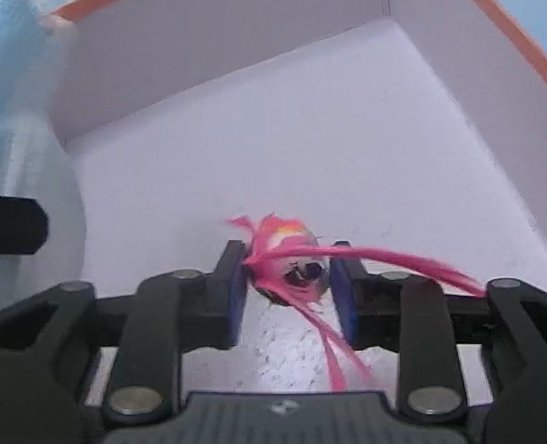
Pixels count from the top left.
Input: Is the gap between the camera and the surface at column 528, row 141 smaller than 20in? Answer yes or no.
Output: yes
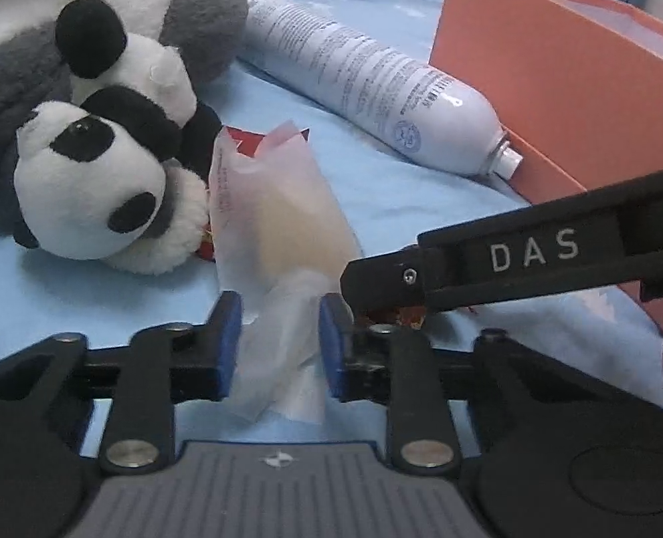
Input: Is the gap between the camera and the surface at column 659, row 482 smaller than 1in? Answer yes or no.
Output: no
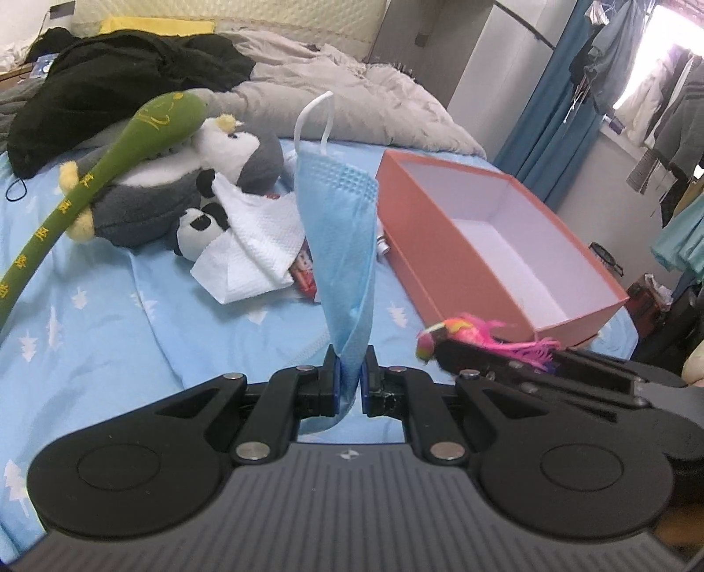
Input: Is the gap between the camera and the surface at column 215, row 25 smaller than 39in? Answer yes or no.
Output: no
